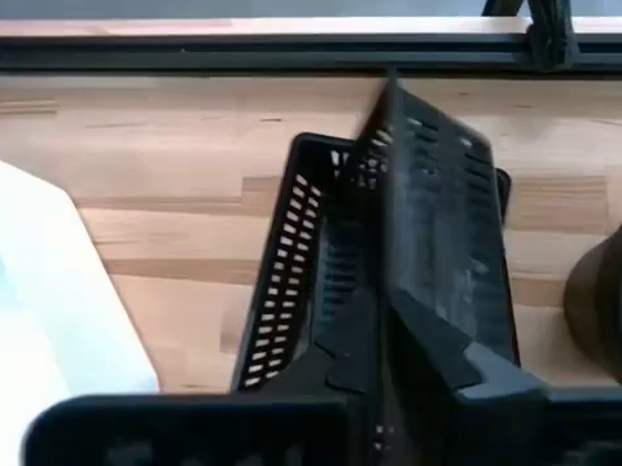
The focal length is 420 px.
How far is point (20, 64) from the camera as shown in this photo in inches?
12.61

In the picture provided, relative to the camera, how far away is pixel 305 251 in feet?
0.672

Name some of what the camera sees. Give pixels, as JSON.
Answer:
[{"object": "black mesh basket", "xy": [362, 277]}]

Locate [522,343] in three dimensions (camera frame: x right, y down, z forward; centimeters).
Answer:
(12.7, 6.7, 24.1)

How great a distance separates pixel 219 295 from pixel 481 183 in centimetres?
18.7

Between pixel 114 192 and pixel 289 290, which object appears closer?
pixel 289 290

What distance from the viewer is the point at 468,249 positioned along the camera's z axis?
13.0 cm

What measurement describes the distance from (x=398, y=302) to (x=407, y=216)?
3.4 cm

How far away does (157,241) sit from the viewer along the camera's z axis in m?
0.291

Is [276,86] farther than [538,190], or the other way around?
[276,86]

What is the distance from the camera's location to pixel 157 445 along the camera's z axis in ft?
0.118

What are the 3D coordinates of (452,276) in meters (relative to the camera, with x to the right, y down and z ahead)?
(0.042, 0.013, 0.122)

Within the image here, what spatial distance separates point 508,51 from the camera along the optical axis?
0.251 m

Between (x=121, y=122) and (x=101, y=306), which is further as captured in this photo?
(x=121, y=122)

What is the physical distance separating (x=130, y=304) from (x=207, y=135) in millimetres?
127

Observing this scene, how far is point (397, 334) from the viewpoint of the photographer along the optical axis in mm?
86

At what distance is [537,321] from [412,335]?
0.206m

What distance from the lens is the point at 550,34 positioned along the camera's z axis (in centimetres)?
23.2
